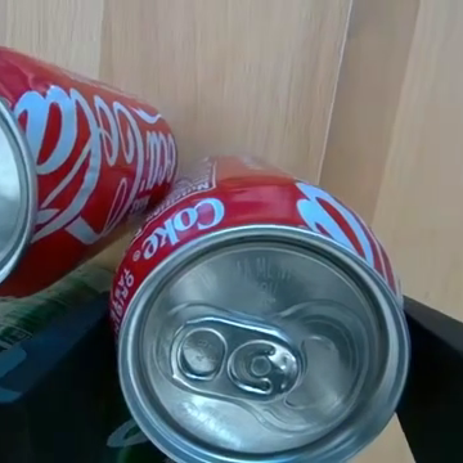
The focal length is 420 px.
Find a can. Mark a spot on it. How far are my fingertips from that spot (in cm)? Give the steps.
Where the fingertips would meet: pixel (235, 308), depth ~ 11.0 cm
Can: pixel (257, 315), depth ~ 7.7 cm
Forward = object depth - fingertip depth = 7.7 - 11.0 = -3.3 cm
Right of the fingertips ~ 0.1 cm
Down from the fingertips ~ -0.4 cm
Distance = sqrt(forward**2 + right**2 + down**2) = sqrt((-3.3)**2 + 0.1**2 + (-0.4)**2) = 3.3 cm
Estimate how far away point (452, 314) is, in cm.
24.1
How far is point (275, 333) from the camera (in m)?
0.076
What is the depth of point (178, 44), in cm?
19.4
